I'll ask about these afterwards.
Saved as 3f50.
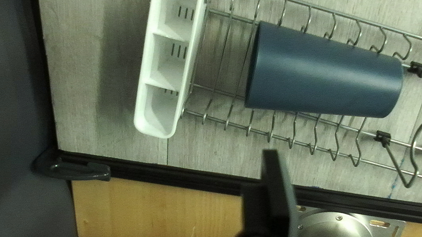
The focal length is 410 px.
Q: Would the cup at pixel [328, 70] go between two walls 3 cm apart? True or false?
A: false
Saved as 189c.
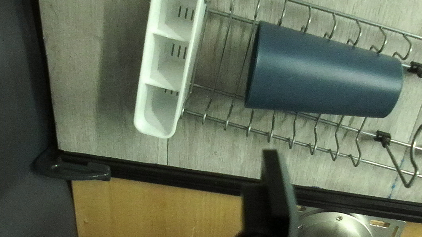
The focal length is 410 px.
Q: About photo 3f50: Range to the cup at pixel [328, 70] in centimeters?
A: about 39.8 cm
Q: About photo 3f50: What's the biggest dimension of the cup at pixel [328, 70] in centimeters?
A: about 15.3 cm
